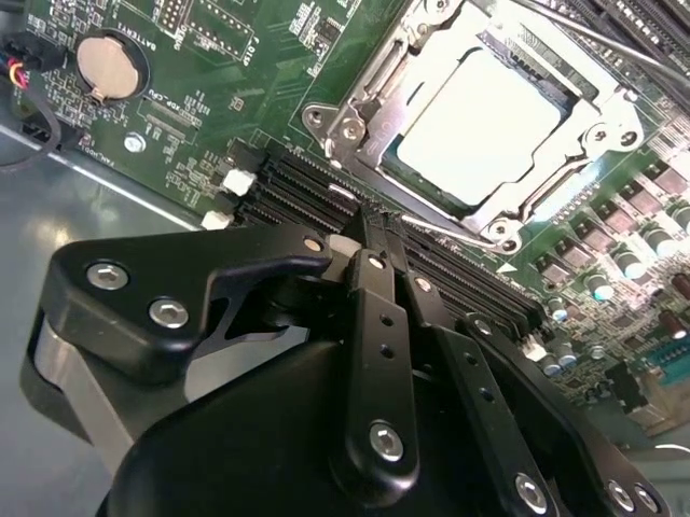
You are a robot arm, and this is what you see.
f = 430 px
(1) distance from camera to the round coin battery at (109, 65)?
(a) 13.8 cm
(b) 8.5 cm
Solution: a
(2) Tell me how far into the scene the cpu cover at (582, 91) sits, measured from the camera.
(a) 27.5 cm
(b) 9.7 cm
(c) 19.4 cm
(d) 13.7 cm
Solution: d
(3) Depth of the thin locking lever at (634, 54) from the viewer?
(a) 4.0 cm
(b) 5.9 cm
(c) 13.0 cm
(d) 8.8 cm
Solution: c
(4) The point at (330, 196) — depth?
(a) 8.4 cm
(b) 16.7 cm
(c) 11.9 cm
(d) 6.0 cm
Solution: b
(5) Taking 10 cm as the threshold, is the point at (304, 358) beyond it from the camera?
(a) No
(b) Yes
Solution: a
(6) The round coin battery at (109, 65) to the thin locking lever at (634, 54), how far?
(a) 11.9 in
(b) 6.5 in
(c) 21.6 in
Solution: b
